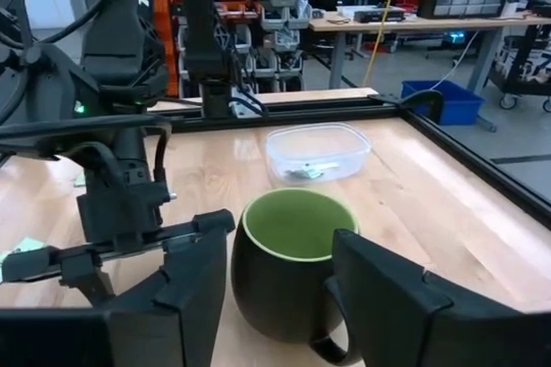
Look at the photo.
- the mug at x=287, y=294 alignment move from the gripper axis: right: 1.6 centimetres, down: 9.1 centimetres
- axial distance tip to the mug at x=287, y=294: 8.5 centimetres
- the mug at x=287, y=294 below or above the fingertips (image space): below
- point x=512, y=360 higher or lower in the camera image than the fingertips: lower
